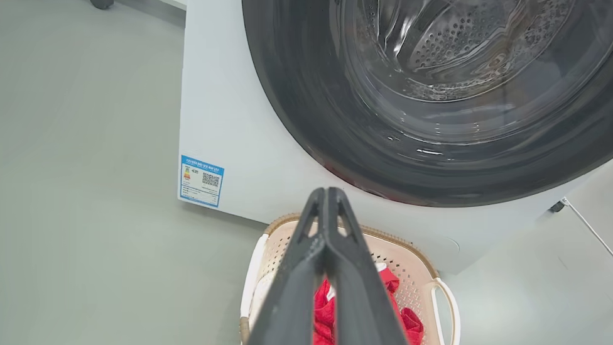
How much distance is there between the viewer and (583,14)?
1.041ft

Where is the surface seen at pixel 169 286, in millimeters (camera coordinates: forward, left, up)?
(491, 216, -182)

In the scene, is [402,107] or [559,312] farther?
[559,312]

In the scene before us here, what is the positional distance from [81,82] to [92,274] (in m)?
0.492

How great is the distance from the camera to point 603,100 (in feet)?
1.107

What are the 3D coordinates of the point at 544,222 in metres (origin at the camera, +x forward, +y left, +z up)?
(1.016, -0.843, -0.176)

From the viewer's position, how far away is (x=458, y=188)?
0.439 metres

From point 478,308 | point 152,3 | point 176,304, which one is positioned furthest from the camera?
point 152,3

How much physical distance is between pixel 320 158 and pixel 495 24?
0.269 metres

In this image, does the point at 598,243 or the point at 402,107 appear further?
the point at 598,243

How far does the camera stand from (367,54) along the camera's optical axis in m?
0.387

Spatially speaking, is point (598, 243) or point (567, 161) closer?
point (567, 161)

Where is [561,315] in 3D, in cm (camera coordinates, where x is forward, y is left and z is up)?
(73.8, -67.4, -37.9)

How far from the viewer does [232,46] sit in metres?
0.375

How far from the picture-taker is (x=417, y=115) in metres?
0.416

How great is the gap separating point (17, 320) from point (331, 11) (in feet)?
1.802

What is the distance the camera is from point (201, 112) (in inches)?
17.53

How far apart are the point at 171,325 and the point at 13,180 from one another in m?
0.369

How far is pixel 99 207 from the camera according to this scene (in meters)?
0.544

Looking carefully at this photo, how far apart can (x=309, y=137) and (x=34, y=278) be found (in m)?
0.437

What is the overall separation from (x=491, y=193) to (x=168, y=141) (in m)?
0.644

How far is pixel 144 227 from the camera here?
0.545m

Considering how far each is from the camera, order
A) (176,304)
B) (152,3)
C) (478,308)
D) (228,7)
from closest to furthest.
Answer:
(228,7) < (176,304) < (478,308) < (152,3)
